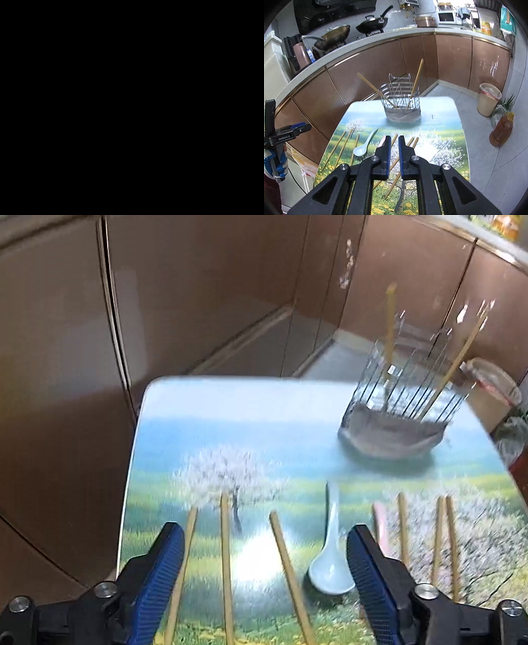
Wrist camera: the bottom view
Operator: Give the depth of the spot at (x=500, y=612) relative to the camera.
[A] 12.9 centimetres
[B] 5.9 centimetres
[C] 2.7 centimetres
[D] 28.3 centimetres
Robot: [B]
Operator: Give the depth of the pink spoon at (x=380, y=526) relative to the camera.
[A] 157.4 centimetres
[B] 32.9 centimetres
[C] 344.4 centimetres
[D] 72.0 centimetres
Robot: [B]
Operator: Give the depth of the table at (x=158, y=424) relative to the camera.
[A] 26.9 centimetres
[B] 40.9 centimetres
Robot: [B]
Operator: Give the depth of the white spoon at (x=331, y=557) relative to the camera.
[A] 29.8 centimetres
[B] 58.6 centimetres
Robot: [A]
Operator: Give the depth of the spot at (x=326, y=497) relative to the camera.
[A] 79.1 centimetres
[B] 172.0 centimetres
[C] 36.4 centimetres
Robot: [C]
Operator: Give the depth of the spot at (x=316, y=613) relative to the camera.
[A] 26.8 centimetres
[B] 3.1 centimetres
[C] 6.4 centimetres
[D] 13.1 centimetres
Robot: [A]
